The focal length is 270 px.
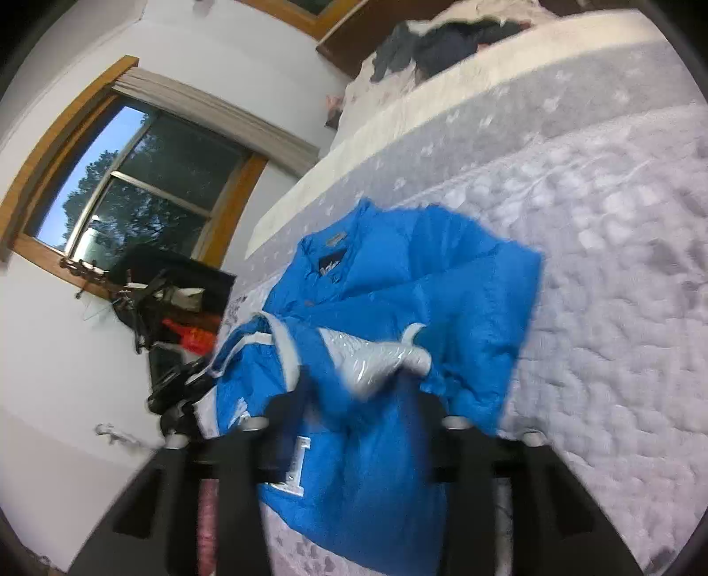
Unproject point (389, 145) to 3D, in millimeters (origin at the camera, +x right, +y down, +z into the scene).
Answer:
(56, -253, 391)

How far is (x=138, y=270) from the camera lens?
109.5 centimetres

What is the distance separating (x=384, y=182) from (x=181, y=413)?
48.2 centimetres

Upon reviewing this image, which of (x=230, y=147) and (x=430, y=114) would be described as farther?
(x=230, y=147)

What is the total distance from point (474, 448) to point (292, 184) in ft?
7.678

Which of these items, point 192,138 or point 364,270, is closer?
point 364,270

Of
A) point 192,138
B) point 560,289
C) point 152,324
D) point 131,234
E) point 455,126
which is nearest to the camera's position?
point 560,289

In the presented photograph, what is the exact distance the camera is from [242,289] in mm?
771

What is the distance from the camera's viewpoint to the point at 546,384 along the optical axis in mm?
134

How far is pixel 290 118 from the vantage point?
2.118m

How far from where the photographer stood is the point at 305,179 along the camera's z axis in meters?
0.706

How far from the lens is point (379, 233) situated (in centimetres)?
28.2

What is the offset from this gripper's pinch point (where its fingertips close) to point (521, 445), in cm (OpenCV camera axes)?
(5.2, 1.0, -6.5)

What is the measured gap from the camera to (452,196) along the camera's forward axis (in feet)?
0.823

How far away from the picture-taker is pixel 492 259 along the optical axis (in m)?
0.143

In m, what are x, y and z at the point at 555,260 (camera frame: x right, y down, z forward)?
(0.141, -0.028, 0.152)

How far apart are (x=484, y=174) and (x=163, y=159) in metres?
2.288

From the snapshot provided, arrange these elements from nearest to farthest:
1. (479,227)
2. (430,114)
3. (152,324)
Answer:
(479,227) < (430,114) < (152,324)

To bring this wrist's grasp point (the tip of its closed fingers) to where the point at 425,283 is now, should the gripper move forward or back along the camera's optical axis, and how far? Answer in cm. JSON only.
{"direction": "forward", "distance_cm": 7.6}

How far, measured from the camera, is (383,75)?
4.816ft

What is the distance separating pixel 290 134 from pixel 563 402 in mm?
2452

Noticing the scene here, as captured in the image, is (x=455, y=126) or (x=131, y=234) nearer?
(x=455, y=126)

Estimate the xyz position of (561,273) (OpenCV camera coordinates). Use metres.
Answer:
(0.141, -0.019, 0.145)

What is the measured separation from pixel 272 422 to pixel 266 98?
2818 millimetres

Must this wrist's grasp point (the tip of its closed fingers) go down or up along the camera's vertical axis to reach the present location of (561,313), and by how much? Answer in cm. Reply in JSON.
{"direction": "up", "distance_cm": 2.8}

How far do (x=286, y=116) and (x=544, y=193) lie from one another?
2.656m

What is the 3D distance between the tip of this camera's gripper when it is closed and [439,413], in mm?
52
